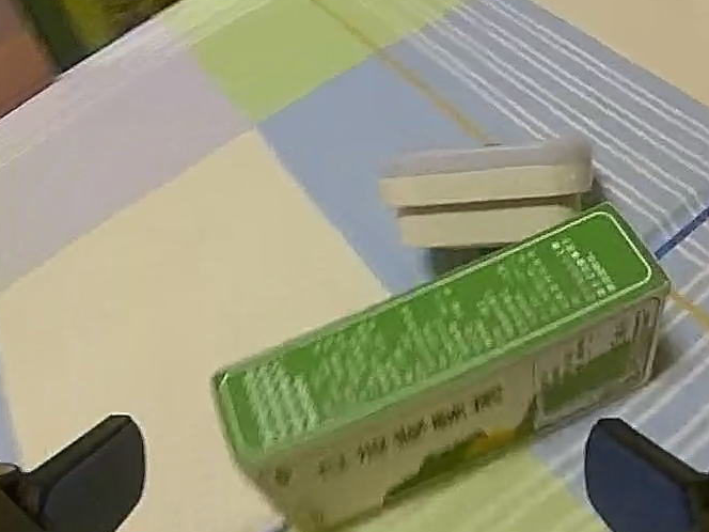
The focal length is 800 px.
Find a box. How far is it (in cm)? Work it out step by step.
Position in the image: (364, 407)
Opposite edges: (240, 465), (666, 280)
Size in the image = √((666 − 240)² + (465 − 280)²) = 464 px
Actual size ≈ 11.1 cm
Depth = focal length × actual size ÷ size in the image = 800 × 11.1 ÷ 464 = 19.1 cm
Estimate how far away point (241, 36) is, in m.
0.413
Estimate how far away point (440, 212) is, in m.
0.231
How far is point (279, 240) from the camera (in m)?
0.304
